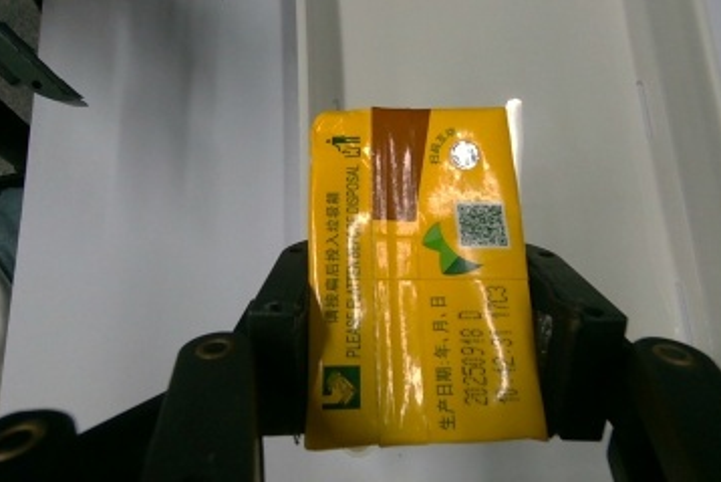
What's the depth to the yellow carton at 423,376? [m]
0.074 metres
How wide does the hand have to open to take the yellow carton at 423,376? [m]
0.039 metres
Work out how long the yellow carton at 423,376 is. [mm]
61 millimetres
